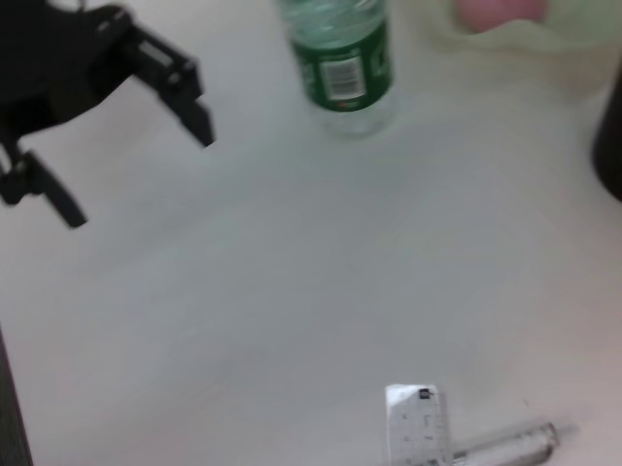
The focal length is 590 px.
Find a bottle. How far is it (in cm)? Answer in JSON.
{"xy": [337, 36], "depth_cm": 31.3}
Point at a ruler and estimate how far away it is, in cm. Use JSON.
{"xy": [418, 429], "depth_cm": 28.4}
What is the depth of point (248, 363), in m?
0.323
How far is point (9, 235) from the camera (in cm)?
39.4
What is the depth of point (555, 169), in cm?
35.1
